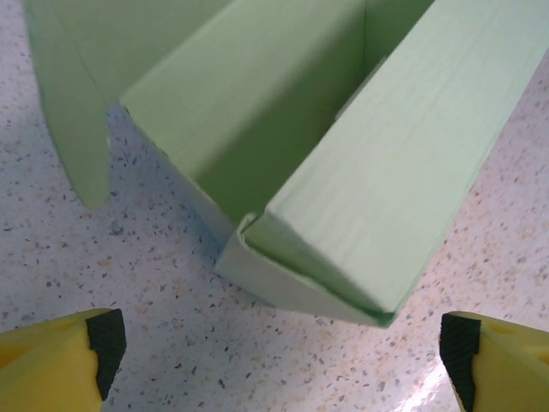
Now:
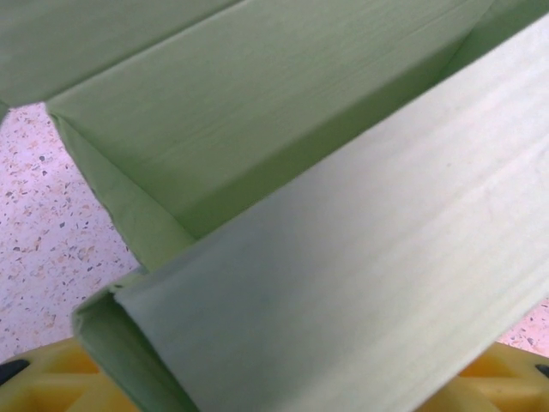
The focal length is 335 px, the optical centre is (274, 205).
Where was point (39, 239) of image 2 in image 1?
out of view
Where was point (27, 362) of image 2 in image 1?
on the gripper
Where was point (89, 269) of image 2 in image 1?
[19, 159]
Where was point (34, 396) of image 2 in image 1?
on the gripper
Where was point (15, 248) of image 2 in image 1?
out of view
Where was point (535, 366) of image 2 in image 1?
on the gripper
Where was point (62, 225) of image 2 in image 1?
out of view
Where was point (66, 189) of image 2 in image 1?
out of view
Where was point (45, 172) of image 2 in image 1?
out of view
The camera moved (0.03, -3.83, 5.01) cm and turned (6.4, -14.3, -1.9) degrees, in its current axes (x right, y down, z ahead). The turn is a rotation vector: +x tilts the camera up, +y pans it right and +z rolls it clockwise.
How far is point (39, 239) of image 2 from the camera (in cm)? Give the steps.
Same point in image 1: out of view, so can't triangulate
Depth ≈ 17.5 cm
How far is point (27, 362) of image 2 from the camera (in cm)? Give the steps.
Same point in image 1: it moves with the camera, so can't triangulate
Depth ≈ 6.3 cm
